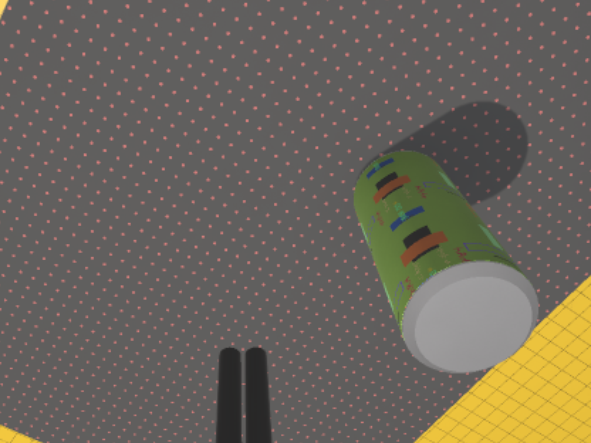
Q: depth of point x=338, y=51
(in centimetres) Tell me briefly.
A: It's about 33 cm away.
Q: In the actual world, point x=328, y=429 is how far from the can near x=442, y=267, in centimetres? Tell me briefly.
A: ~24 cm
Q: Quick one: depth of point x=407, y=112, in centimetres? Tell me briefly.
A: Its depth is about 35 cm.
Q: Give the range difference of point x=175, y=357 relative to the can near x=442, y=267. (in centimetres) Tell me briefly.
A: 17 cm farther.
